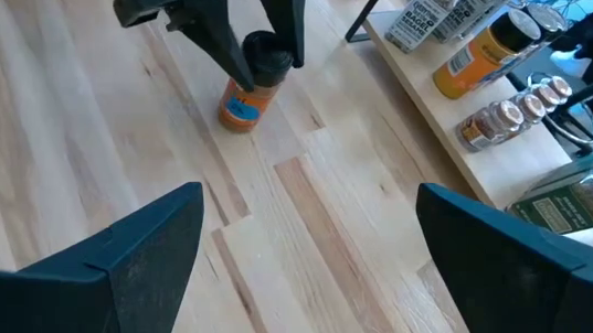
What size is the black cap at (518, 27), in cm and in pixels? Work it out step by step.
True size: about 4.3 cm
Opposite edges: (499, 42), (531, 18)
Size in the image = sqrt((531 - 499)^2 + (42 - 18)^2) = 40 px
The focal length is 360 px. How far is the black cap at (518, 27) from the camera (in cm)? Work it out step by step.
Depth = focal length * true size / size in the image = 360 * 4.3 / 40 = 38.7 cm
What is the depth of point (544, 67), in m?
2.502
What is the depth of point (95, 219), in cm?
28.2
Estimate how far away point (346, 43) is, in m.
0.501
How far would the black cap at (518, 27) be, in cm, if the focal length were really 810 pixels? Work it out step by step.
Depth = focal length * true size / size in the image = 810 * 4.3 / 40 = 87.1 cm
